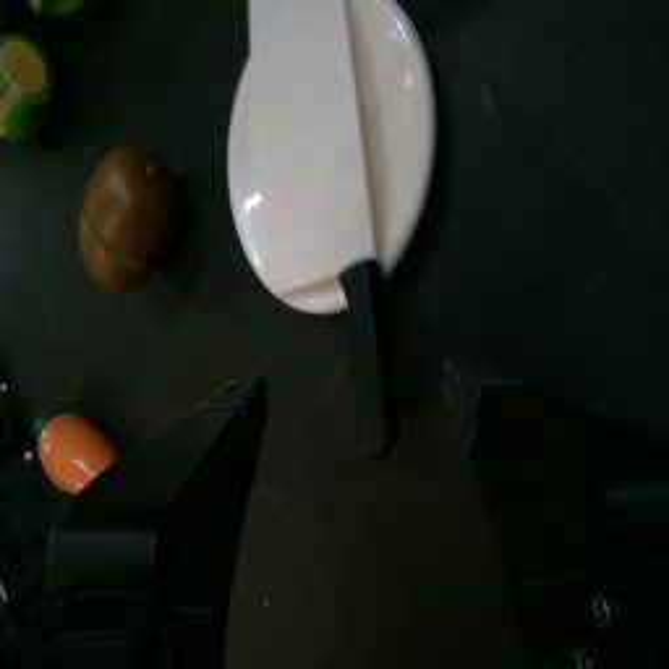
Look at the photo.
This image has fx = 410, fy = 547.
> What's the camera's distance to the white oval plate near (x=401, y=137)?
[a] 102mm
[b] 160mm
b
> Distance of the spot at pixel (x=354, y=354) from the lens?
[a] 93mm
[b] 293mm
[c] 165mm
c
> How far does the white oval plate near (x=401, y=137) sit from the spot at pixel (x=354, y=354)?
[a] 41mm
[b] 66mm
b
